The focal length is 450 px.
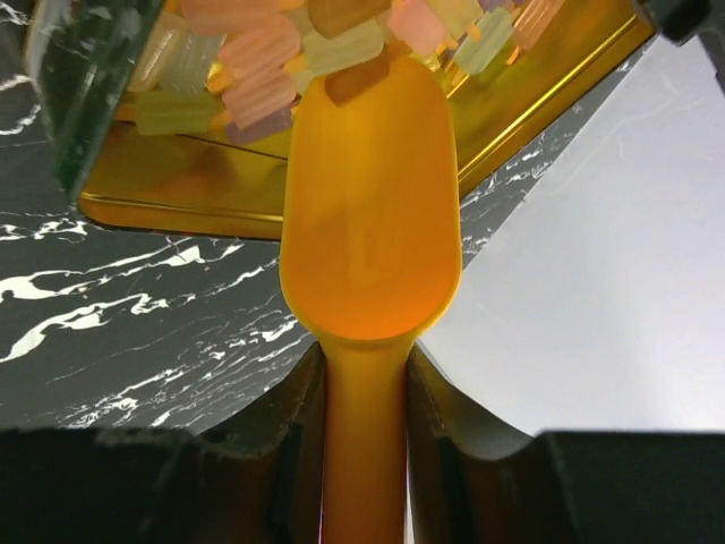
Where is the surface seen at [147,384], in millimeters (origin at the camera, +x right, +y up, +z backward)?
(-170, -83, -341)

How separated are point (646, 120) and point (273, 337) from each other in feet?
1.413

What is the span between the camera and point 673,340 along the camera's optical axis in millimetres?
492

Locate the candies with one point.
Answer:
[283, 57]

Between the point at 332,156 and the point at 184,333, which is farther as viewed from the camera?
the point at 184,333

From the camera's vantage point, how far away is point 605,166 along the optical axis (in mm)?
488

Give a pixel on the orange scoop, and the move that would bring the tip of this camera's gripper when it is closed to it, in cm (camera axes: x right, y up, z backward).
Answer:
[368,227], offset (0.2, 3.2, 3.4)

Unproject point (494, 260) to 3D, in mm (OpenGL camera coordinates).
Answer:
(186, 25, -648)

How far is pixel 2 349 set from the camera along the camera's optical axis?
0.706 ft

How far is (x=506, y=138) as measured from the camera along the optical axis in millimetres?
212

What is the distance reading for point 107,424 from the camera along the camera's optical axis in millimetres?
353

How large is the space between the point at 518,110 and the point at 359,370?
15.7cm

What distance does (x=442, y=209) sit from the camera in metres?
0.116

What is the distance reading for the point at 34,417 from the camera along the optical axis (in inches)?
11.05

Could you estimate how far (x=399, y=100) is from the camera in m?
0.119

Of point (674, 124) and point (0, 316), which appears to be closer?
point (0, 316)

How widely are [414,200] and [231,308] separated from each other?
242 mm

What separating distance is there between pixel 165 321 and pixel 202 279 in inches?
1.63

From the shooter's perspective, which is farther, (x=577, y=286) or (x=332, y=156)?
(x=577, y=286)
